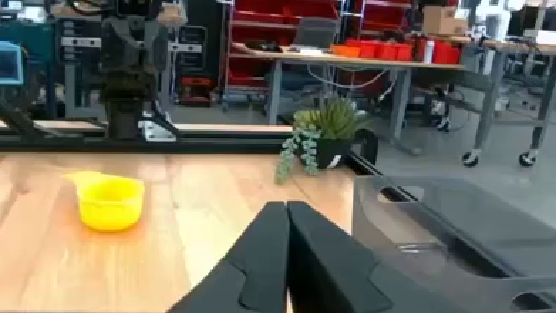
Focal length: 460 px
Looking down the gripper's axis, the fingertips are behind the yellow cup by 359 millimetres.
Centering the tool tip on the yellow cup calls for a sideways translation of 154 millimetres left.
